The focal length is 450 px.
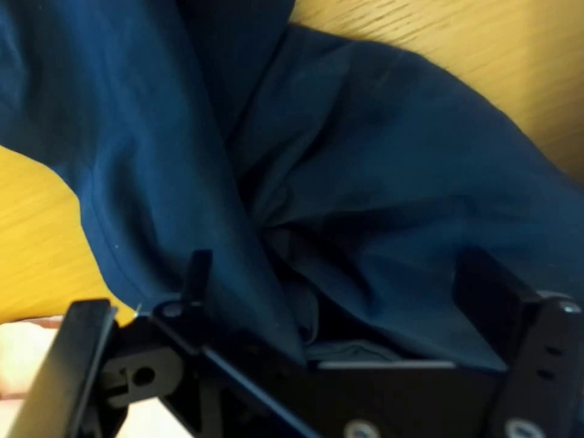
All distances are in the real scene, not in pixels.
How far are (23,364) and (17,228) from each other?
3.68 inches

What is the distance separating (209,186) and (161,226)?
2.8cm

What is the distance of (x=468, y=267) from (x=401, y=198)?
1.98 inches

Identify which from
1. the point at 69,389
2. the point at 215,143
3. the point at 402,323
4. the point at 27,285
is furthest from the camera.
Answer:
the point at 27,285

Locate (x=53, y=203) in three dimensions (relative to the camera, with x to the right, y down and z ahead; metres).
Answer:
(-0.123, -0.008, 0.221)

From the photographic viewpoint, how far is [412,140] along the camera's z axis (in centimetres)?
19.2

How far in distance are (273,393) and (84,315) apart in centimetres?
5.4

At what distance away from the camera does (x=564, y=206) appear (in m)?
0.179

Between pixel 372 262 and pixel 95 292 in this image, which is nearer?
pixel 372 262

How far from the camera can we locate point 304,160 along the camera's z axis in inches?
7.98

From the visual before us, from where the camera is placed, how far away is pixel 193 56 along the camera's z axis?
170 millimetres

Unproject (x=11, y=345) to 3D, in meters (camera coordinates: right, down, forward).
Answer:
(-0.168, 0.076, 0.256)

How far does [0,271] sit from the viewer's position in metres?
0.238

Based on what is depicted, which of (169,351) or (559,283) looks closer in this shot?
(169,351)

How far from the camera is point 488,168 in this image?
0.185 m

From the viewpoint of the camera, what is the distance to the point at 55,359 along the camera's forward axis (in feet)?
0.296

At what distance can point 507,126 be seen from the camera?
188mm

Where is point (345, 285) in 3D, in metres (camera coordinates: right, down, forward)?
(0.024, 0.030, 0.202)

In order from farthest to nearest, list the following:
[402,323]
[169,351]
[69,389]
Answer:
[402,323] > [169,351] > [69,389]

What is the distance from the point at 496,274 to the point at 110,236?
0.148 metres

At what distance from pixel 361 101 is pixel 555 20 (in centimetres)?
8.6

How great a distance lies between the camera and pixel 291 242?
0.210m
